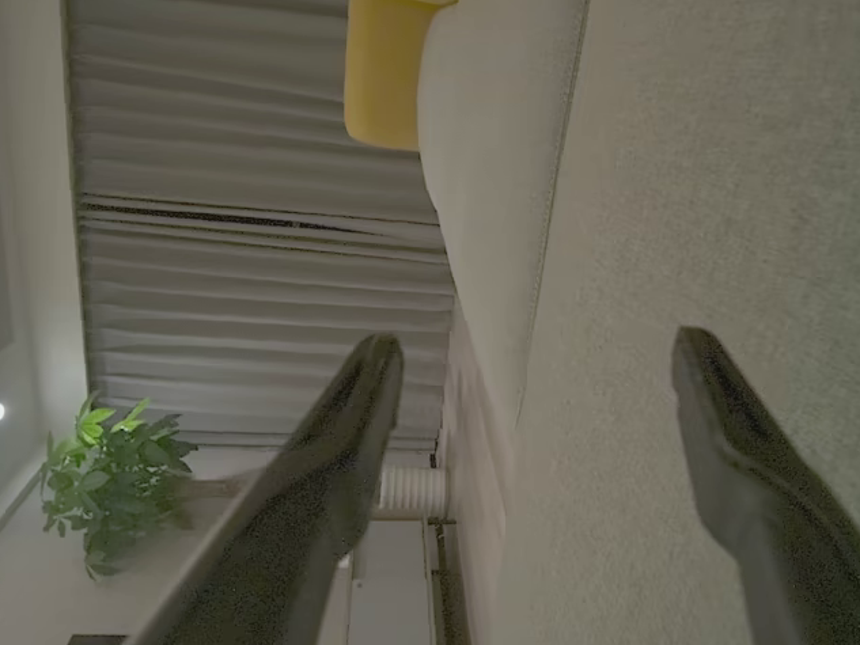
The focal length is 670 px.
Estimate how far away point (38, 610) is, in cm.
280.0
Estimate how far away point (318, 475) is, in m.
0.079
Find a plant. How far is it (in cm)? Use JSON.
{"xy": [113, 477], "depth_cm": 306.8}
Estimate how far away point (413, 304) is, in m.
3.958
